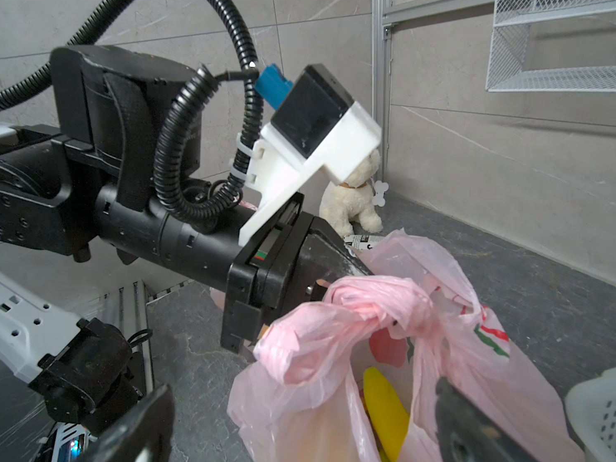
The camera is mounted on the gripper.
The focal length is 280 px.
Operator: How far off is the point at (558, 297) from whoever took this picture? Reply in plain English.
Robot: The point at (558, 297) appears at a camera distance of 0.452 metres.
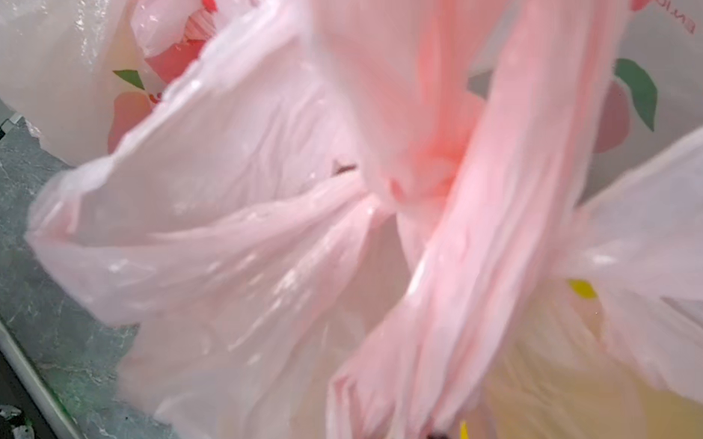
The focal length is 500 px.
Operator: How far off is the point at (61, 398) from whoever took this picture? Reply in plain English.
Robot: The point at (61, 398) appears at a camera distance of 0.375 metres.
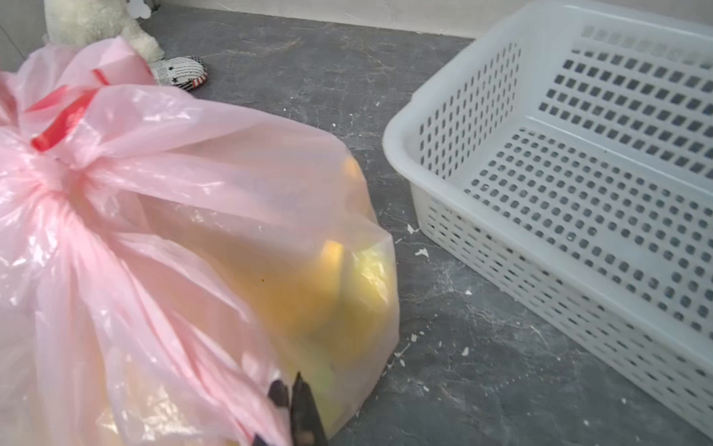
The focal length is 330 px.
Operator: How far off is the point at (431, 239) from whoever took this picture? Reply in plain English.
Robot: The point at (431, 239) appears at a camera distance of 0.320 metres.
